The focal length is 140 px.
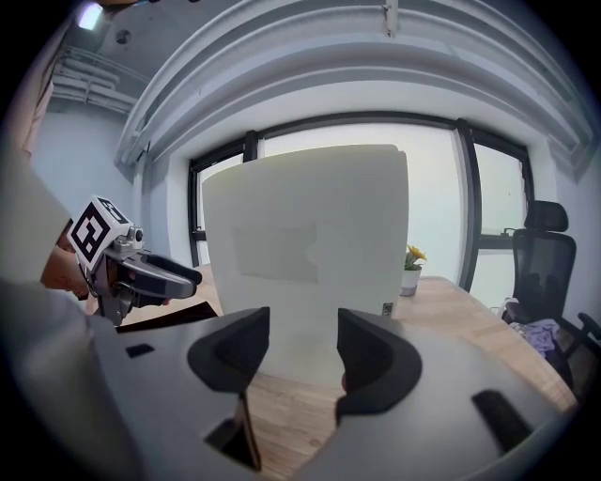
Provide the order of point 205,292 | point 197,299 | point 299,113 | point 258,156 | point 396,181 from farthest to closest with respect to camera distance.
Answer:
1. point 258,156
2. point 299,113
3. point 205,292
4. point 197,299
5. point 396,181

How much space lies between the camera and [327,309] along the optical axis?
5.39 inches

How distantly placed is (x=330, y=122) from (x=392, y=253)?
1.167 m

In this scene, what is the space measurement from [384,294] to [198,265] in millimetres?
1948

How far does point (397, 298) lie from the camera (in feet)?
0.385

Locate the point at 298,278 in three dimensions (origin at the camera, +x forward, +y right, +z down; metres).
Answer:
(0.140, -0.004, 0.040)

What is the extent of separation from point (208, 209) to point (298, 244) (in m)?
0.130

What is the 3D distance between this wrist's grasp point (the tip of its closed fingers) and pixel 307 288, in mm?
35

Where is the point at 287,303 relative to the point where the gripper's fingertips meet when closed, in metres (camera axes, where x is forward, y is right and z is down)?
(0.043, -0.009, 0.019)

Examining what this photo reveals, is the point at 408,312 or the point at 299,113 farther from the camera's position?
the point at 299,113

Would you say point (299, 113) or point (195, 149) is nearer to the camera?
point (299, 113)

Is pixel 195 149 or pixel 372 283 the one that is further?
pixel 195 149

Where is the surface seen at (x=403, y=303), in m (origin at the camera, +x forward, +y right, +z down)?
(0.382, 0.329, 0.211)

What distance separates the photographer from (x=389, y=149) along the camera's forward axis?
9.8cm

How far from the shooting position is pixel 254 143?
1033mm

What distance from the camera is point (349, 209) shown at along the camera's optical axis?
0.115 meters

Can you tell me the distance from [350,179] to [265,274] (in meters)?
0.127

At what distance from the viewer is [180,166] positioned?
1.209m

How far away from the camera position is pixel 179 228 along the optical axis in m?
1.285

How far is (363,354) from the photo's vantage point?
6.5 cm

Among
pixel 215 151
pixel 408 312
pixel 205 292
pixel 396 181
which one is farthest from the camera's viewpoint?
pixel 215 151

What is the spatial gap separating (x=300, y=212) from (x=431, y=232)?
3.645ft

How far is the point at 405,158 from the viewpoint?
96 mm

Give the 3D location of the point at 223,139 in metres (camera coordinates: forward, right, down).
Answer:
(1.067, -0.741, -0.934)

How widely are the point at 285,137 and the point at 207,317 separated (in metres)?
1.281

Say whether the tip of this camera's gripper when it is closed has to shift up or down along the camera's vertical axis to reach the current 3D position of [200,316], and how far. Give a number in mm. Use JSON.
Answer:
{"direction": "down", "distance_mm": 176}

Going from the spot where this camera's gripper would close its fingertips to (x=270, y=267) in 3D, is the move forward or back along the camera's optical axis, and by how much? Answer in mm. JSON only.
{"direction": "forward", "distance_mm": 40}
